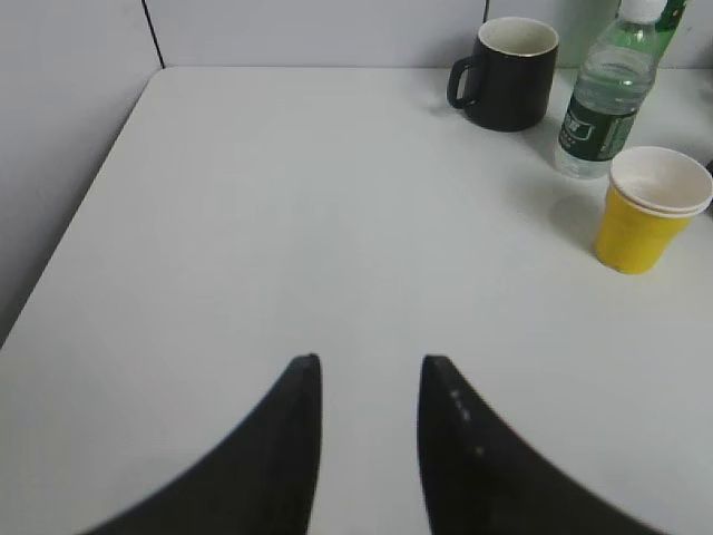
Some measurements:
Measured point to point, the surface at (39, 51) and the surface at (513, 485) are 0.57 meters apart.
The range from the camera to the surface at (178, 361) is 0.39 meters.
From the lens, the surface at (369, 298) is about 0.43 meters away.
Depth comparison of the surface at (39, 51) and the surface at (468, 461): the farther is the surface at (39, 51).
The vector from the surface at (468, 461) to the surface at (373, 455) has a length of 0.29 meters.
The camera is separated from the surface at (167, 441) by 0.35 meters.
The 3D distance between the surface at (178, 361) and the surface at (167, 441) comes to 0.06 meters.
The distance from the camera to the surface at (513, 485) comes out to 0.07 meters.
